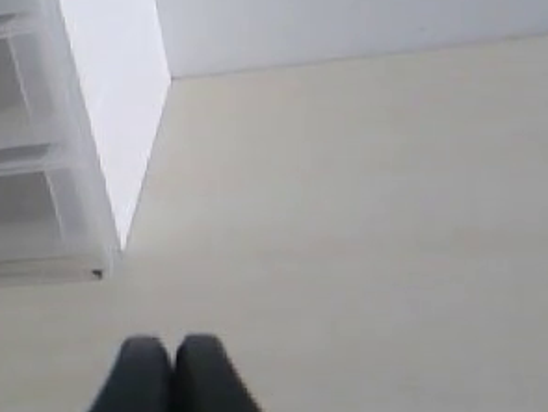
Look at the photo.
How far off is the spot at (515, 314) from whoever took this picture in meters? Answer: About 0.429 m.
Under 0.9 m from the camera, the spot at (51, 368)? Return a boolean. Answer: True
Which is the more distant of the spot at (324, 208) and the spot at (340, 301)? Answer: The spot at (324, 208).
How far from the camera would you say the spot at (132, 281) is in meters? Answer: About 0.485 m.
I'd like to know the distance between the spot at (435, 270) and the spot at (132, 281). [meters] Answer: About 0.156 m.
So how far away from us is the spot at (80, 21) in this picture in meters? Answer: About 0.465 m.
